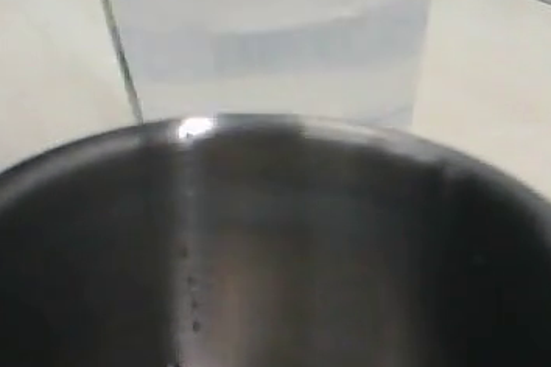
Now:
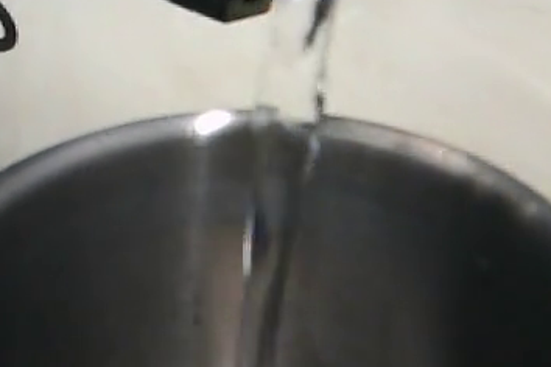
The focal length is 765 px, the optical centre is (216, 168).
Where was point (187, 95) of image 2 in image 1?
[22, 108]
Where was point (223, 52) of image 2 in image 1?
[64, 63]
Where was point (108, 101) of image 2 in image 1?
out of view
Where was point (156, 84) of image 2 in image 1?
out of view
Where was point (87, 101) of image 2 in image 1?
out of view
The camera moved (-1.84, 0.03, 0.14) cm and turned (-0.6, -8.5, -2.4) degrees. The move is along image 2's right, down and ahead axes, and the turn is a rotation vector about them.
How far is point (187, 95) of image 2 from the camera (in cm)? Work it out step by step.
Same point in image 1: (22, 108)
Lens distortion: small
With the camera's turn undone = (22, 108) rotated by (0.6, 8.5, 2.4) degrees = (142, 96)
Shift in x = 142 - 187 = -45 px
Pixels from centre = 142 - 216 = -74 px
Depth = (focal length * move right - pixels from centre * move ahead) / shift = (765 * (-1.84) - (-74) * 0.14) / (-45) = (-1407.6 - (-10.36)) / (-45) = -1397.24 / (-45) = 31.0 cm
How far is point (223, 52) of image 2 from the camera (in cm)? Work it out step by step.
Same point in image 1: (64, 63)
Lens distortion: small
With the camera's turn undone = (64, 63) rotated by (0.6, 8.5, 2.4) degrees = (184, 53)
Shift in x = 184 - 223 = -39 px
Pixels from centre = 184 - 216 = -32 px
Depth = (focal length * move right - pixels from centre * move ahead) / shift = (765 * (-1.84) - (-32) * 0.14) / (-39) = (-1407.6 - (-4.48)) / (-39) = -1403.12 / (-39) = 36.0 cm
